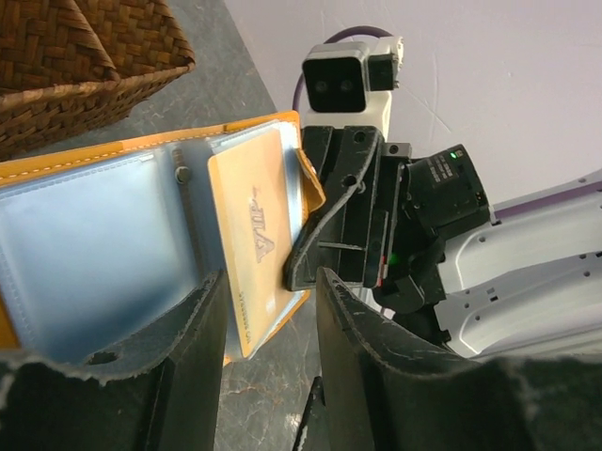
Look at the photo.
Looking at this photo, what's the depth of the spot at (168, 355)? About 2.9 inches from the camera.
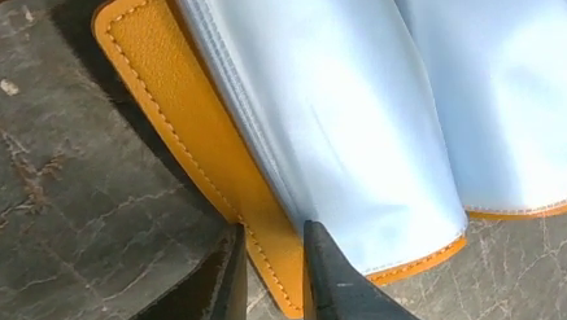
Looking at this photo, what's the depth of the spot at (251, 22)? About 4.9 inches from the camera.
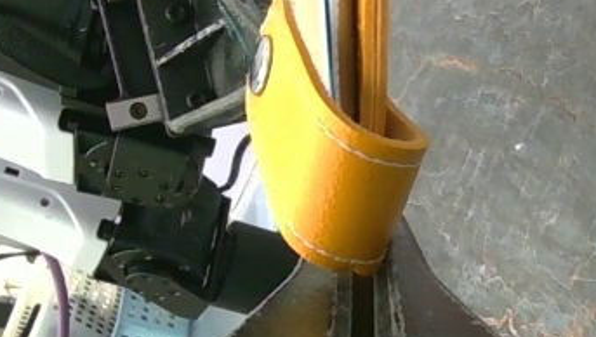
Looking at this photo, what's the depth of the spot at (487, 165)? About 14.3 inches from the camera.
